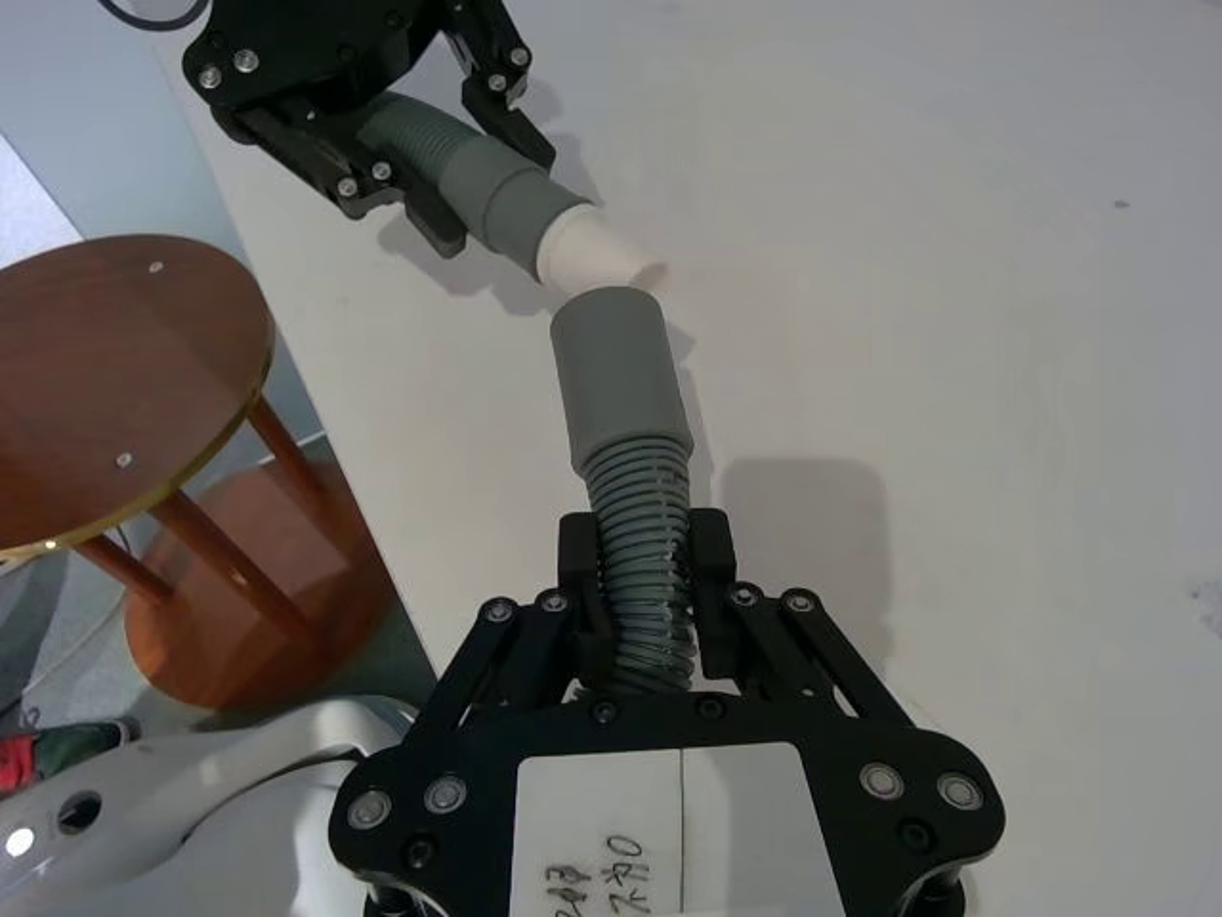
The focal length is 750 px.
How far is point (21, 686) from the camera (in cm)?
105.1
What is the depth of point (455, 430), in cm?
28.3
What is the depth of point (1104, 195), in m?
0.290
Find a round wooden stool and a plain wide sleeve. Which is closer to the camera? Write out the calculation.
Round wooden stool: pixel (115, 383), depth ≈ 68.7 cm
Plain wide sleeve: pixel (615, 383), depth ≈ 17.0 cm
Compare the depths: 17.0 < 68.7
Answer: plain wide sleeve
